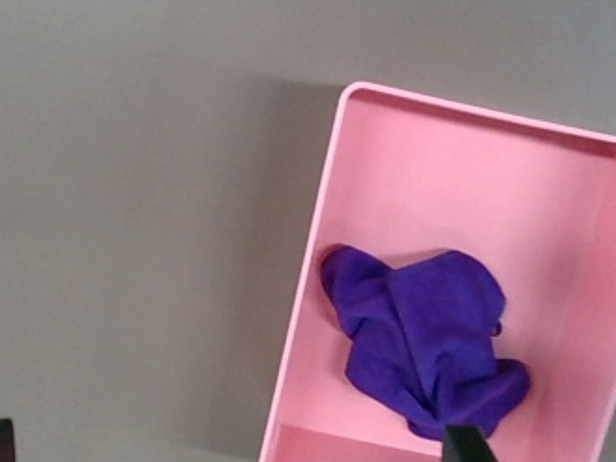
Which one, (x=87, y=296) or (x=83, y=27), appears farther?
(x=87, y=296)

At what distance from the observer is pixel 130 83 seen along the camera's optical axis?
1.871 feet

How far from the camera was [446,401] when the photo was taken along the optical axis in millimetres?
589

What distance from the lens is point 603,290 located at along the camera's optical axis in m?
0.57

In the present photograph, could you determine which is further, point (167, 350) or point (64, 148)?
point (167, 350)

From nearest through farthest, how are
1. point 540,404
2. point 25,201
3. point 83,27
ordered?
point 83,27, point 25,201, point 540,404

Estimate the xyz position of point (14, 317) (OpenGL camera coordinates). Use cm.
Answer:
(-25.5, -7.4, -62.5)

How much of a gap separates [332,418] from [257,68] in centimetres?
31.0

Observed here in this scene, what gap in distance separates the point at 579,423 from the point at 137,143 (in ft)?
1.34

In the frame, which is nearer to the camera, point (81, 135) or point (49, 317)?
point (81, 135)

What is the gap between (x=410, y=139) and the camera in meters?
0.58

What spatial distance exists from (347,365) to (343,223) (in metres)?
0.12

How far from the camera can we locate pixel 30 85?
0.57 m

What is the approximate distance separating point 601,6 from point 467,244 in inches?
8.44

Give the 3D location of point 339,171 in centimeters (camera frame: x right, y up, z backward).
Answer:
(2.5, 4.9, -58.9)

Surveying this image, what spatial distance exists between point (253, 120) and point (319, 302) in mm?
163

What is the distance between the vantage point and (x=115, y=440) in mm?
657

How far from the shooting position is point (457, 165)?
23.17 inches

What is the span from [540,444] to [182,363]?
310 mm

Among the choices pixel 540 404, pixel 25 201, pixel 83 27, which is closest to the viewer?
pixel 83 27

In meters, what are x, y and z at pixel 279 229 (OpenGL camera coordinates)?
(-0.024, 0.002, -0.604)

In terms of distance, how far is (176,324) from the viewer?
24.66 inches

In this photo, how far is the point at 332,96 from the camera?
0.57 m
